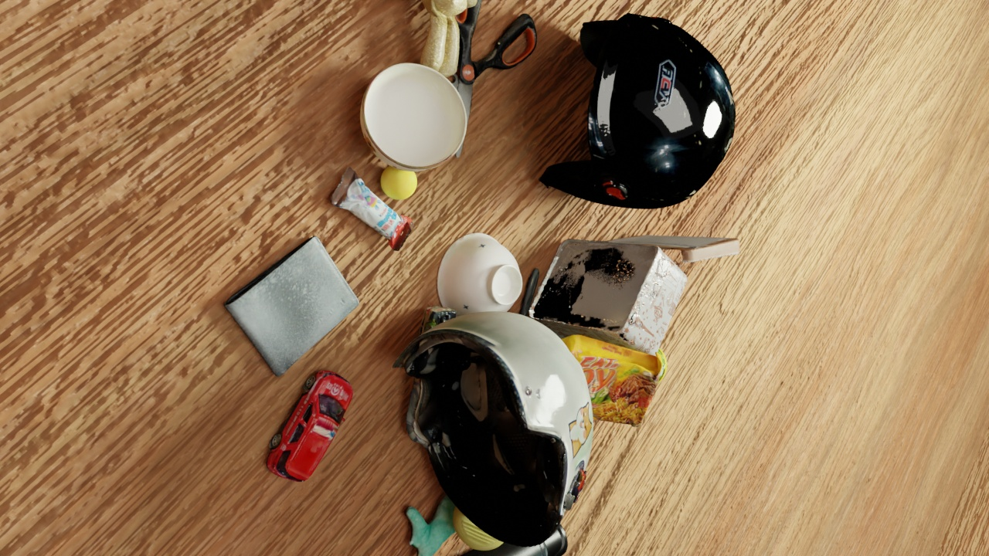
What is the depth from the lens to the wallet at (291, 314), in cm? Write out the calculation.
Edges: (250, 340), (340, 272)
Real span across the view ~ 11.8 cm
Span in pixels = sqrt((340 - 250)**2 + (340 - 272)**2) = 113 px
Focal length ~ 710 px
Distance = focal length * real span / span in pixels = 710 * 11.8 / 113 = 74.1 cm
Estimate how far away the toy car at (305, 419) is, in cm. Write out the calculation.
Edges: (341, 376), (280, 476)
Real span across the view ~ 12.4 cm
Span in pixels = sqrt((341 - 280)**2 + (476 - 376)**2) = 117 px
Distance = focal length * real span / span in pixels = 710 * 12.4 / 117 = 75.2 cm
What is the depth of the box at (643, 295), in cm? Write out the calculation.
Edges: (523, 312), (738, 244)
Real span across the view ~ 30.6 cm
Span in pixels = sqrt((738 - 523)**2 + (312 - 244)**2) = 225 px
Distance = focal length * real span / span in pixels = 710 * 30.6 / 225 = 96.6 cm
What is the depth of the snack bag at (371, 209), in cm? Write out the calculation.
Edges: (338, 184), (407, 236)
Real span across the view ~ 9.5 cm
Span in pixels = sqrt((407 - 338)**2 + (236 - 184)**2) = 86 px
Distance = focal length * real span / span in pixels = 710 * 9.5 / 86 = 78.4 cm
